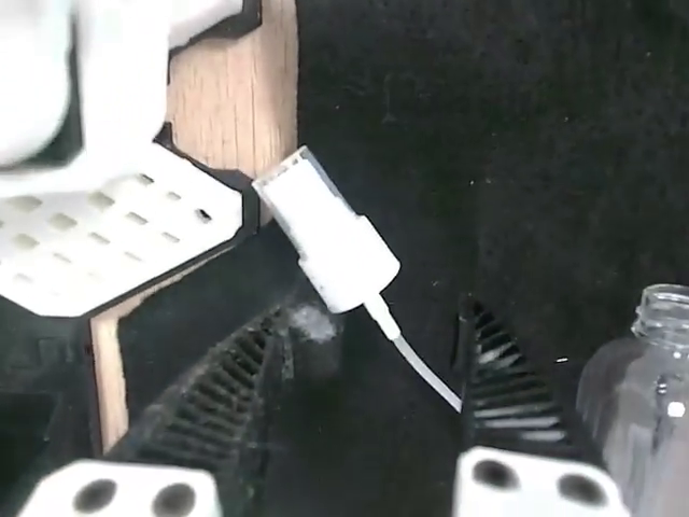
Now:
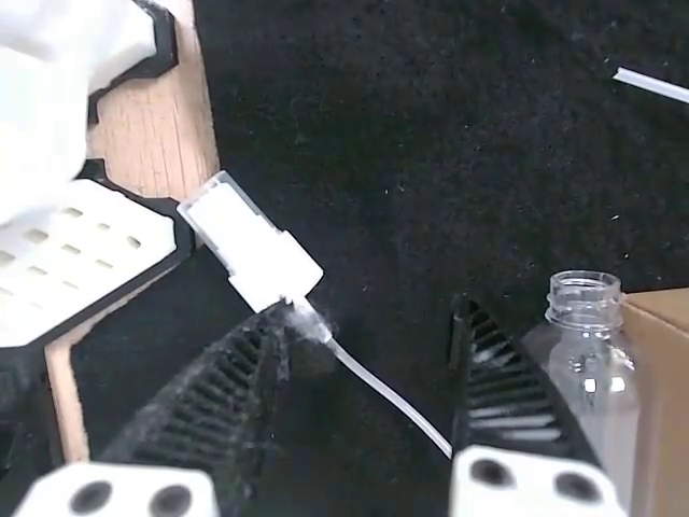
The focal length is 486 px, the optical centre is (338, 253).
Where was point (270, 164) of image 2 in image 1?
[352, 142]
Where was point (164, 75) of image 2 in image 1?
[245, 36]
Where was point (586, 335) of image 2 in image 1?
[677, 355]
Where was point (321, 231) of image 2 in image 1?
[397, 219]
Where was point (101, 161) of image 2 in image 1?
[169, 125]
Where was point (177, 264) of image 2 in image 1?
[239, 241]
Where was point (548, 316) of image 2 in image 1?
[635, 330]
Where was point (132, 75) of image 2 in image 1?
[212, 34]
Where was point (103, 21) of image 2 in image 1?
out of view
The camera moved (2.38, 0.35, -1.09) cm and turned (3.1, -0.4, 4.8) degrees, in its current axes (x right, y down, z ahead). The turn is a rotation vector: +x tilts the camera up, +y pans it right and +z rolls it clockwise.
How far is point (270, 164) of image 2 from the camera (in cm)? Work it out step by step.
Match in image 1: (352, 142)
Lens distortion: small
Corrected for the turn = (352, 142) rotated by (-3.1, 0.4, -4.8) degrees = (347, 168)
Disparity in x = 347 − 270 = 77 px
Pixels from centre = 347 − 338 = 9 px
Depth = (focal length × move right − pixels from centre × move ahead) ÷ disparity = (486 × 2.38 − 9 × (-1.09)) ÷ 77 = (1156.68 − (-9.81)) ÷ 77 = 1166.49 ÷ 77 = 15.1 cm
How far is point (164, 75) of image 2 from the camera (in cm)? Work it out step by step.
Match in image 1: (245, 36)
Lens distortion: small
Corrected for the turn = (245, 36) rotated by (-3.1, 0.4, -4.8) degrees = (234, 75)
Disparity in x = 234 − 164 = 70 px
Pixels from centre = 234 − 338 = -104 px
Depth = (focal length × move right − pixels from centre × move ahead) ÷ disparity = (486 × 2.38 − (-104) × (-1.09)) ÷ 70 = (1156.68 − 113.36) ÷ 70 = 1043.32 ÷ 70 = 14.9 cm
